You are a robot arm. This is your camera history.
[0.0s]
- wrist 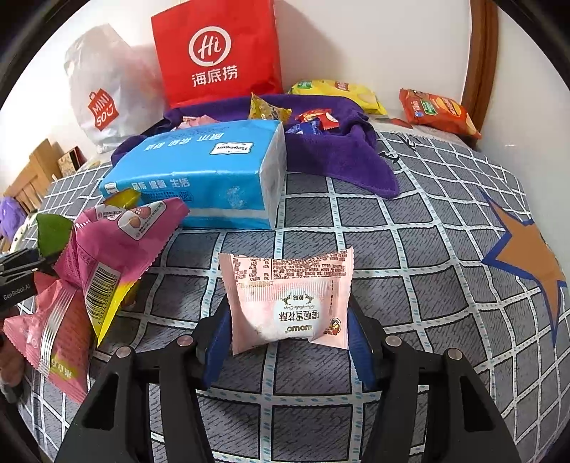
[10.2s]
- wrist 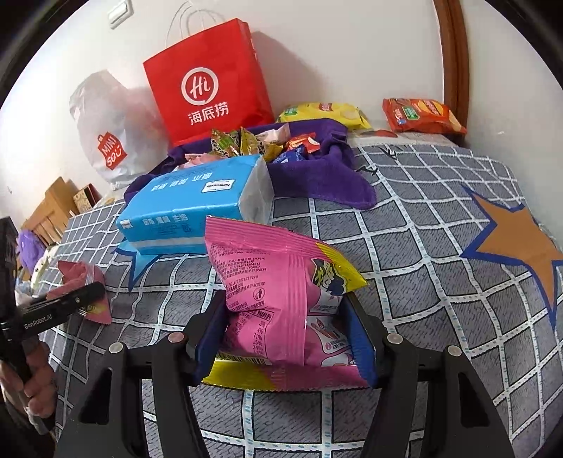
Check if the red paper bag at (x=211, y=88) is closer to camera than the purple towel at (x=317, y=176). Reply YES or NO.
NO.
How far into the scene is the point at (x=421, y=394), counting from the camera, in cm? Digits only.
7.7
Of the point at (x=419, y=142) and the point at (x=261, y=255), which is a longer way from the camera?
point at (x=419, y=142)
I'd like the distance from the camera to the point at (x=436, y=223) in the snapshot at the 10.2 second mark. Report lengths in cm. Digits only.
16.3
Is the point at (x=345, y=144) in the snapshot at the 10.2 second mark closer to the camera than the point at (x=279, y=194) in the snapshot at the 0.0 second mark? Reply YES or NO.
NO.
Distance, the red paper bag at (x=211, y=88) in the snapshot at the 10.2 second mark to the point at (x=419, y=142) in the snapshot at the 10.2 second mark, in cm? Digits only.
40.5
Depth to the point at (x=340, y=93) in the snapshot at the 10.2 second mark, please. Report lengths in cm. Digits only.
41.0
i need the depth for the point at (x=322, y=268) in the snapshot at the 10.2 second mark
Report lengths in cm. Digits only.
10.2
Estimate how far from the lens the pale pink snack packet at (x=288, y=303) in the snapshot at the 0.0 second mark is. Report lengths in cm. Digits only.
9.9
